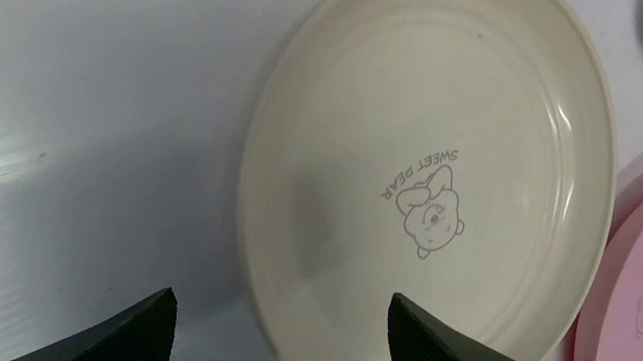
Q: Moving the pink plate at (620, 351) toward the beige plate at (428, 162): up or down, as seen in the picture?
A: up
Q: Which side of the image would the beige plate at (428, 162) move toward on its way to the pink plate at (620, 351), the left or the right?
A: right
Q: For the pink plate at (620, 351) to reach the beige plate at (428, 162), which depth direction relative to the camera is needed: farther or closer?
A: closer
